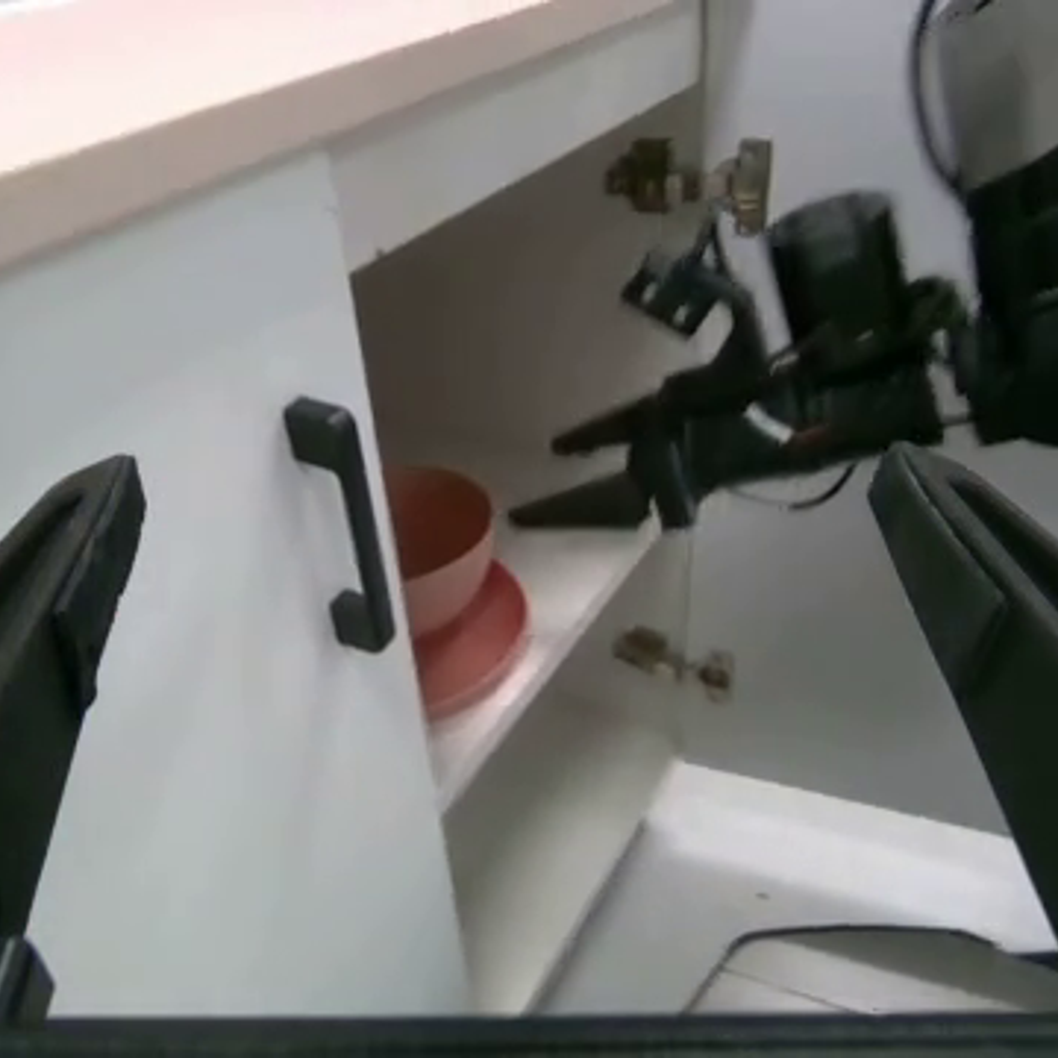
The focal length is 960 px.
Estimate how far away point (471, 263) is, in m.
0.734
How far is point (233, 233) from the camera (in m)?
0.252
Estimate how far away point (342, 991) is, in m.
0.406
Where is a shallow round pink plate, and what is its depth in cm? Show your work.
Location: (471, 648)
Endpoints: (450, 627), (503, 678)
Span in pixels = √((503 - 450)² + (678 - 627)²) = 74 px
Actual span ≈ 4.7 cm
Distance from the camera = focal length · actual span / span in pixels = 960 · 4.7 / 74 = 61.0 cm
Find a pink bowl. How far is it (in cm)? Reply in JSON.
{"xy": [439, 501], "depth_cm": 64.0}
